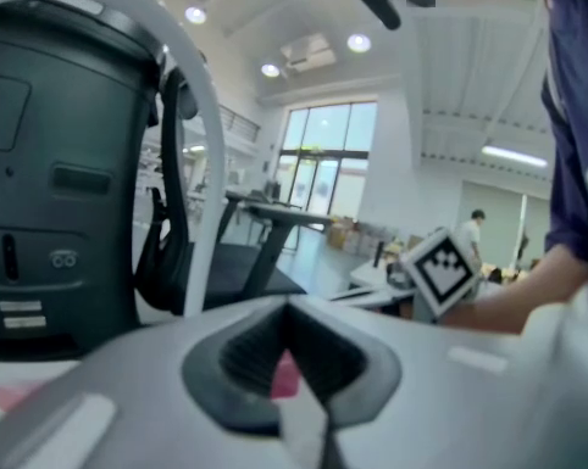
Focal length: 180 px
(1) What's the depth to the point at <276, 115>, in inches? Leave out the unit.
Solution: 229.9
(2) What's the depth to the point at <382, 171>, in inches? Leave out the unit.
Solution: 162.0
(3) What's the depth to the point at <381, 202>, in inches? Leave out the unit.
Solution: 164.6
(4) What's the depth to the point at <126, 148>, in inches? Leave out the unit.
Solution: 10.8
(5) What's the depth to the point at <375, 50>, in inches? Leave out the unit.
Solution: 120.2
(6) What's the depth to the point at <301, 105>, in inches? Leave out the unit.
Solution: 212.4
